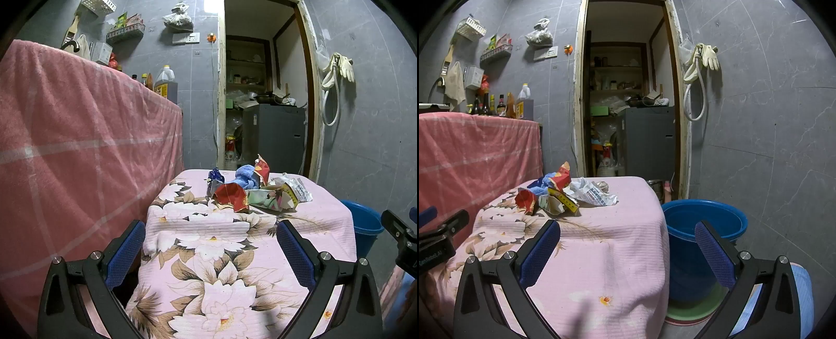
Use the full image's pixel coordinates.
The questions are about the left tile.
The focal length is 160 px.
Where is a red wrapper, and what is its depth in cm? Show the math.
Pixel: (231, 199)
Edge pixels: (217, 188), (248, 204)
Apparent size = √((248 − 217)² + (204 − 188)²) = 35 px
Real size ≈ 6.6 cm
Depth = focal length × real size ÷ apparent size = 160 × 6.6 ÷ 35 = 30.2 cm
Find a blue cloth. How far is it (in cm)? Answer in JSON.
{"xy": [245, 176], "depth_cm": 34.7}
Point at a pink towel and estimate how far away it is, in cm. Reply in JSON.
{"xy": [78, 156], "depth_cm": 13.4}
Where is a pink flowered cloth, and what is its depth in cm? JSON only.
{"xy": [209, 261], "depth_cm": 18.2}
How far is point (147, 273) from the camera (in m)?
0.155
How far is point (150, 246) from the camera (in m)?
0.207
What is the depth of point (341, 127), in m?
0.783
